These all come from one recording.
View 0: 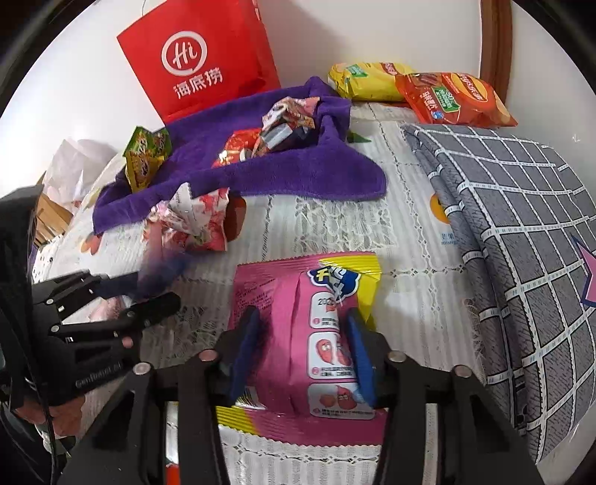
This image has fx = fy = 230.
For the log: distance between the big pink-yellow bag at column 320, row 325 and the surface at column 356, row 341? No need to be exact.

2cm

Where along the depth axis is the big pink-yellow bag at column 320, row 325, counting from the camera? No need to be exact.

10cm

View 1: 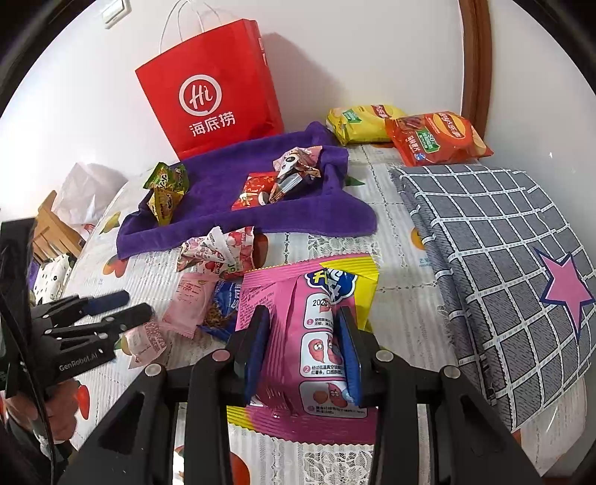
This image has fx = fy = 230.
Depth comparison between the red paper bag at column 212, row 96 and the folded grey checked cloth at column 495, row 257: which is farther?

The red paper bag

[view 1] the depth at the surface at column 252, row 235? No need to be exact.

26cm

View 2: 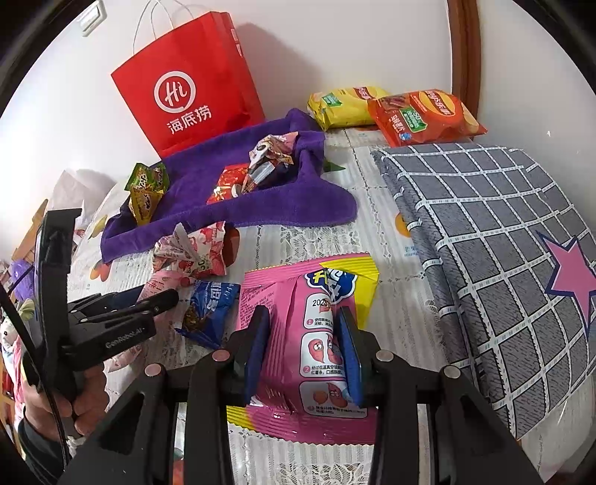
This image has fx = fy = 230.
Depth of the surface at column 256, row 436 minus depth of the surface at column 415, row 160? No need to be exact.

-10cm

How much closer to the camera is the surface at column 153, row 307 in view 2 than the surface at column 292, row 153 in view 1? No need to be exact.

11cm

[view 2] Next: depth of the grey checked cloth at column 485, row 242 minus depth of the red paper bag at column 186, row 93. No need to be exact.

-14cm

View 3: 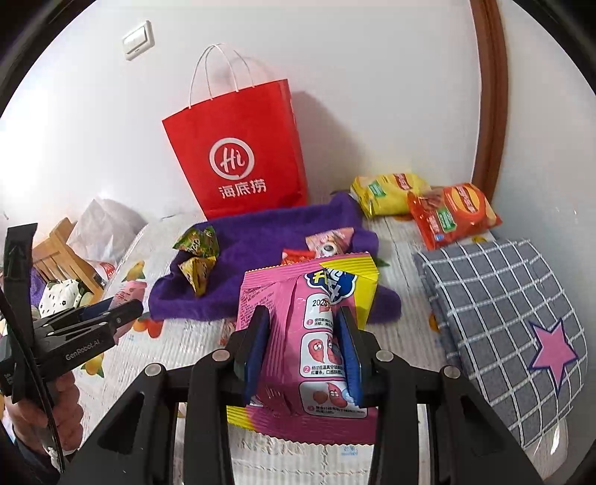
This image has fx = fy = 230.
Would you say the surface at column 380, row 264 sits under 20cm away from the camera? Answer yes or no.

No

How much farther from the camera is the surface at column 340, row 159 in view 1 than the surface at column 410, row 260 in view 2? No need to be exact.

9cm

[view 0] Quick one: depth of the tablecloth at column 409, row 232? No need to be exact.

16cm

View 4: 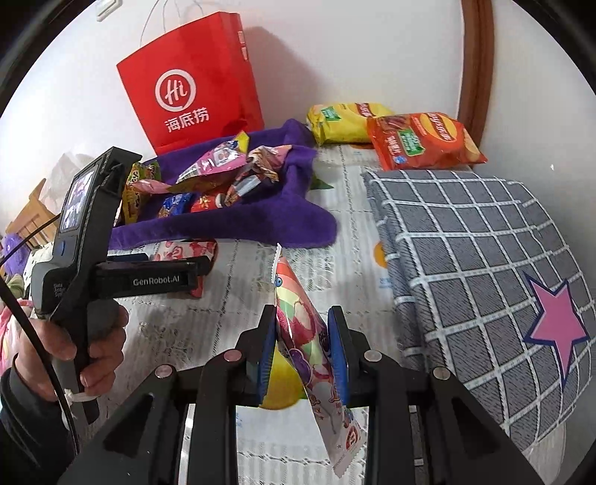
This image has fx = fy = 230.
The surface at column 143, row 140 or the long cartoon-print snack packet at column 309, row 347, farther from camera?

The surface at column 143, row 140

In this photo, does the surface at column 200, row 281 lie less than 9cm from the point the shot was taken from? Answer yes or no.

No

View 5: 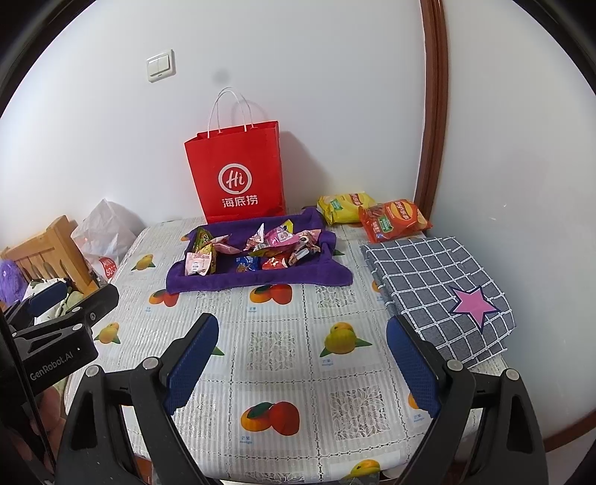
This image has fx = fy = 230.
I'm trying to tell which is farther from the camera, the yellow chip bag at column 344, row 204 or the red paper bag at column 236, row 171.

The yellow chip bag

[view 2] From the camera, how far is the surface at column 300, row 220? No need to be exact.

23cm

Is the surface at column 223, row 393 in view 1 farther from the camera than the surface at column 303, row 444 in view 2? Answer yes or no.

No

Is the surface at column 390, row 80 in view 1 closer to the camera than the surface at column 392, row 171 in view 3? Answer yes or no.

Yes

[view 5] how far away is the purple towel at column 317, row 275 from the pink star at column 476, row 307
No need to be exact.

33cm

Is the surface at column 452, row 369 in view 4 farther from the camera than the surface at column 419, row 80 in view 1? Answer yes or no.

No

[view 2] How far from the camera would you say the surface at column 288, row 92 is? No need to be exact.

40cm

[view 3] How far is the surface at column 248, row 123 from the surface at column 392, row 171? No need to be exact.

35cm

